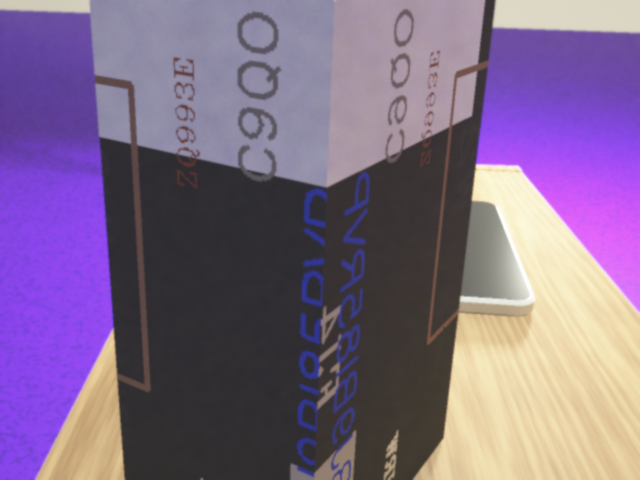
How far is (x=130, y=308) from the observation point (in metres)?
0.188

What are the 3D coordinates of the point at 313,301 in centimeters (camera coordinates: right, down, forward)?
(-0.1, 1.3, 15.8)

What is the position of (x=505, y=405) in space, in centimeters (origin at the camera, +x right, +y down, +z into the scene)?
(6.8, 6.1, 28.1)

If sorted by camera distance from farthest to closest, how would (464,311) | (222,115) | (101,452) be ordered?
(464,311), (101,452), (222,115)

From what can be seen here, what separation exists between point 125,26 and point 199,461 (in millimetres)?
106

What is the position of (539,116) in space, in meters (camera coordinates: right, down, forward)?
(0.717, -0.403, 2.494)

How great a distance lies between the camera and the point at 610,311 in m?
0.355

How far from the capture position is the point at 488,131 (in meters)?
2.277

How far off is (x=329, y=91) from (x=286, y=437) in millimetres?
80

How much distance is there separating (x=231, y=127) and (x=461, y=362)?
18.5cm

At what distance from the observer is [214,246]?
0.549 ft

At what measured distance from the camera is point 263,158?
15.3 cm

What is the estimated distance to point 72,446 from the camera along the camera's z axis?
0.250m

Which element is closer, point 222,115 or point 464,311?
point 222,115

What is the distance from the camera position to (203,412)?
7.33 inches

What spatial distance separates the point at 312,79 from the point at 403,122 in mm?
36

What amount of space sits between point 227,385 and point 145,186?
50mm

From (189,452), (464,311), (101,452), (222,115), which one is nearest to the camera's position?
(222,115)

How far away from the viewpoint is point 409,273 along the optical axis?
196mm

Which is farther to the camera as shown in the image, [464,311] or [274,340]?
[464,311]

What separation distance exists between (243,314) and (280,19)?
2.54 inches

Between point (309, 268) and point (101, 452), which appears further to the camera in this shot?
point (101, 452)

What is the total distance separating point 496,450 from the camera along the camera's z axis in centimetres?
25.6
